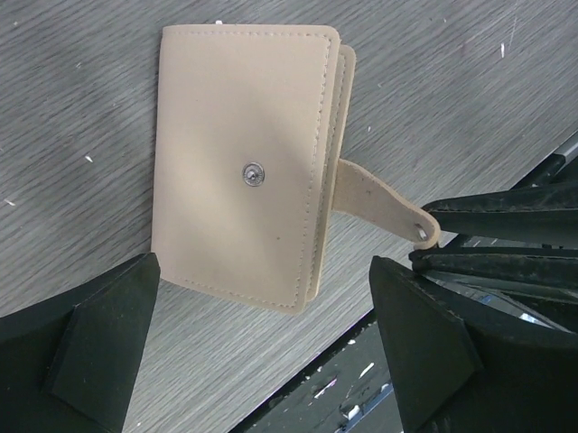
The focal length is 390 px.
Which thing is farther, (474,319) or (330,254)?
(330,254)

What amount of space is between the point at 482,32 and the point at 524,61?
46 millimetres

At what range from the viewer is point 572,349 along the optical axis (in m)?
0.053

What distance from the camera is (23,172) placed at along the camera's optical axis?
149 millimetres

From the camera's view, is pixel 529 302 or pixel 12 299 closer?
pixel 529 302

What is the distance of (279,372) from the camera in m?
0.237

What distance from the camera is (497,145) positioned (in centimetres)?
27.4

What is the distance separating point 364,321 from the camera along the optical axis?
26.1 centimetres

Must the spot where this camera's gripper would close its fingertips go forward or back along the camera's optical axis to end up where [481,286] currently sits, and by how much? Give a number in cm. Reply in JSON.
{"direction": "back", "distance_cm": 3.7}

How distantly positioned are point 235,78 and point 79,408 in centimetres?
11.5

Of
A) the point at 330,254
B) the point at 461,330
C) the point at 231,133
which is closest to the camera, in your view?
the point at 461,330

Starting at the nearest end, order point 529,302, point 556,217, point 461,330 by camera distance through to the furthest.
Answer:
point 461,330 < point 556,217 < point 529,302

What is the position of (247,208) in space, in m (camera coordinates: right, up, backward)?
(-0.016, 0.003, -0.151)

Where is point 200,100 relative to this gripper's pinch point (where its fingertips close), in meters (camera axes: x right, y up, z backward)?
(-0.024, 0.064, -0.002)

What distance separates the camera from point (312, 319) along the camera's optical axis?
0.238 metres

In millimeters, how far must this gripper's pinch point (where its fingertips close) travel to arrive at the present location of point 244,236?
14

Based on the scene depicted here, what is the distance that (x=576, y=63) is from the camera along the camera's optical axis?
0.958ft

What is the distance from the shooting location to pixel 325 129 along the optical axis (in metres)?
0.136

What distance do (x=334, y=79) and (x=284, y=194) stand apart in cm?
4.4

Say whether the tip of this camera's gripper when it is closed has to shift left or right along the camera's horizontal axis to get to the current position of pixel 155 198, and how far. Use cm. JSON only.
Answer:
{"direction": "left", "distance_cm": 4.7}

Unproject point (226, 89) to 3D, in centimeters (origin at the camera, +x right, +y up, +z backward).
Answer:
(-2.4, 4.8, -14.6)

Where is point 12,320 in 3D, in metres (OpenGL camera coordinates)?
(-0.061, -0.023, -0.082)

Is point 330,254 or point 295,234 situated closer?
point 295,234

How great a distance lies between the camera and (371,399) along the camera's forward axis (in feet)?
0.922

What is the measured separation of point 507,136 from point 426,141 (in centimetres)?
7.5

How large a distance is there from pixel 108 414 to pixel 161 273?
72mm

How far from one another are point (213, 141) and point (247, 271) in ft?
0.175
